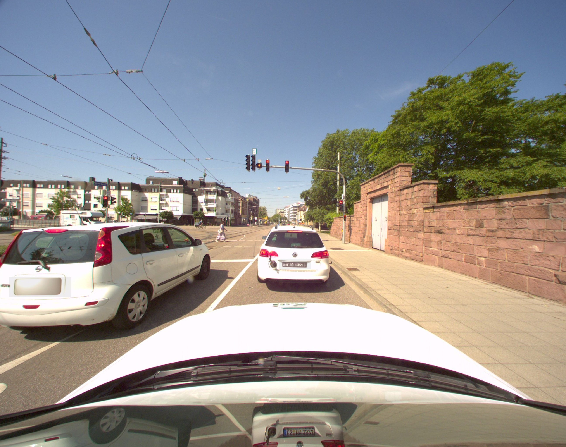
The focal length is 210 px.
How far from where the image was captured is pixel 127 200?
180 ft

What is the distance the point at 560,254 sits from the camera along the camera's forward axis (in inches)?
143

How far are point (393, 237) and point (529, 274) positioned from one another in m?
5.17

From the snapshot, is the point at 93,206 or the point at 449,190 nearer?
the point at 449,190

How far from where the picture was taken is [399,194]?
29.0 feet

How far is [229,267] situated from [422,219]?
681 cm

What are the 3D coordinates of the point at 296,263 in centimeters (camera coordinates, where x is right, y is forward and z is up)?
(20, 467, -90)

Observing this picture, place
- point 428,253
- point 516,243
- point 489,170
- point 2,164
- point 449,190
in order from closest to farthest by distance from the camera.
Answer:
point 516,243
point 428,253
point 489,170
point 449,190
point 2,164

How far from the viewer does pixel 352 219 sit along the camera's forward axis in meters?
15.4

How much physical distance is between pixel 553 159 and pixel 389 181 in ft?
37.5

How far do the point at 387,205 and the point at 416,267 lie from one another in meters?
4.01

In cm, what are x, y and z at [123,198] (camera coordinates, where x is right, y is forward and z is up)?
(-4171, 5413, 598)

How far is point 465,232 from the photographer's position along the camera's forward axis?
5.58 m

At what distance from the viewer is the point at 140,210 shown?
66.1 metres

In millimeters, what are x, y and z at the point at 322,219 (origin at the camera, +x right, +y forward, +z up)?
(6696, 40146, 469)

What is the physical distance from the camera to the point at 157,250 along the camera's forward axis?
3.73 metres

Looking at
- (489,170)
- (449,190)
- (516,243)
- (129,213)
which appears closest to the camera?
(516,243)

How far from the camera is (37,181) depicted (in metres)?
63.0

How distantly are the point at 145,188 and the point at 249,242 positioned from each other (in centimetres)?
6647

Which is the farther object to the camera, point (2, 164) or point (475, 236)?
point (2, 164)

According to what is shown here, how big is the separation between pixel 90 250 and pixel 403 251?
9.27 meters

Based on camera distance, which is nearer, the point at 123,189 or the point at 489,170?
the point at 489,170

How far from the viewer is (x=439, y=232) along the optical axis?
6.57 metres
